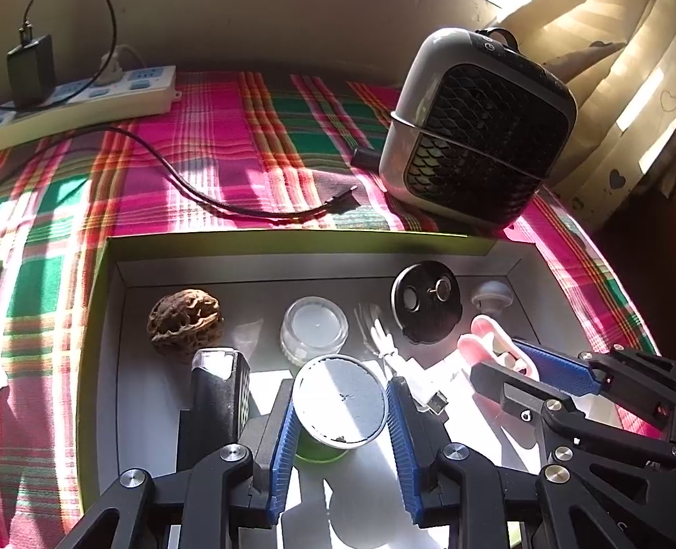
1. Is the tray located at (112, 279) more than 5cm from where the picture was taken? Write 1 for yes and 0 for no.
1
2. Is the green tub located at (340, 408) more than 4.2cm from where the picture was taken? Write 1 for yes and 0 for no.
1
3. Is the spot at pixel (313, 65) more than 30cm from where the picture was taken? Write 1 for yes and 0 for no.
1
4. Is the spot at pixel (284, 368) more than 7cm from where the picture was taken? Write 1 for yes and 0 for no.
1
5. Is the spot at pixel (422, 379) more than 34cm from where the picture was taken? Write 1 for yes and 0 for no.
0
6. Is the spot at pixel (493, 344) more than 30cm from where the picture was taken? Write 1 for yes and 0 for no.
0
